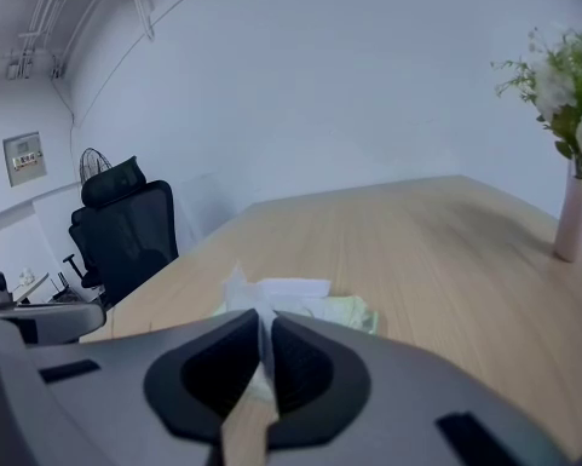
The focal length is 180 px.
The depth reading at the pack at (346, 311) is 15.5cm.
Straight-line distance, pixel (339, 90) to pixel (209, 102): 64.7cm.
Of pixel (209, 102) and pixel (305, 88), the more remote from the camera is pixel (209, 102).
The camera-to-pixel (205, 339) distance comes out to 7.3cm.
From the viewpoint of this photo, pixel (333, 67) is 59.3cm away.
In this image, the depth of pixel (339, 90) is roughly 63.3cm.
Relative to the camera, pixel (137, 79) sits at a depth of 75.6cm.
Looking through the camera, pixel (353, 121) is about 67.9cm away.
